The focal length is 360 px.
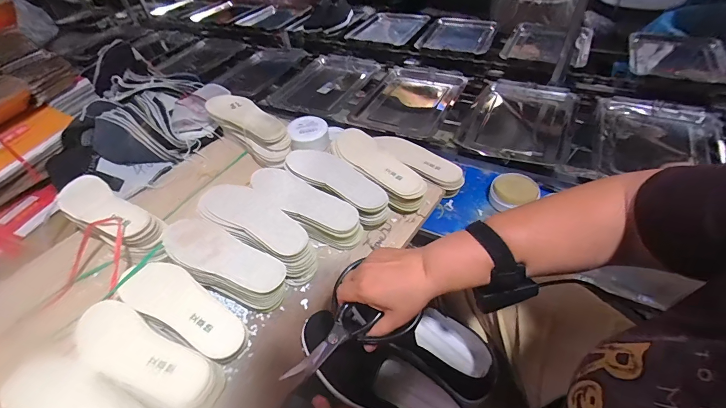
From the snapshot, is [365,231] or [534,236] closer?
[534,236]

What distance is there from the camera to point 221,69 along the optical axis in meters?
1.683

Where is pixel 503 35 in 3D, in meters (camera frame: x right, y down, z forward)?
(0.591, -0.710, 1.499)

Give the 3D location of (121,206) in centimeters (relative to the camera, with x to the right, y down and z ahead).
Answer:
(-45.5, 0.5, 67.0)

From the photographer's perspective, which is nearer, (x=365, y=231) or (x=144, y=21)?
(x=365, y=231)

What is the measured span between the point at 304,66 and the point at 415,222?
978 millimetres

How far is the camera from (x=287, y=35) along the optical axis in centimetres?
151.4

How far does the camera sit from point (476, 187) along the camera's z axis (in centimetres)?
88.6

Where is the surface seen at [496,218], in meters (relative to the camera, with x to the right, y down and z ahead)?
(0.152, 0.016, 0.404)

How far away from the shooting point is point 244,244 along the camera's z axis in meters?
0.610

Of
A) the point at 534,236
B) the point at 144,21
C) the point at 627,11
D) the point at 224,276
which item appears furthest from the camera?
the point at 144,21

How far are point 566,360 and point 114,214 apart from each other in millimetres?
794

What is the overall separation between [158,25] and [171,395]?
2.098 m

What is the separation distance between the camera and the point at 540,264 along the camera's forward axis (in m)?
0.379

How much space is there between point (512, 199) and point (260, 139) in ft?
1.915

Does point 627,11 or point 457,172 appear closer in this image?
point 457,172

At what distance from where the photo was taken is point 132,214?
655mm

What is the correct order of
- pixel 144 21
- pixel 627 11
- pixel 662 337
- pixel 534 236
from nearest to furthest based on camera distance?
pixel 662 337, pixel 534 236, pixel 627 11, pixel 144 21

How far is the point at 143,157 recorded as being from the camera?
2.818 ft

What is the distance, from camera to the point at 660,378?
0.247 metres

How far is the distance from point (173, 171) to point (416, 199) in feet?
1.937

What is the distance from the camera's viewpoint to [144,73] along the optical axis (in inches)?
48.26

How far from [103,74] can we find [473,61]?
128.8 centimetres
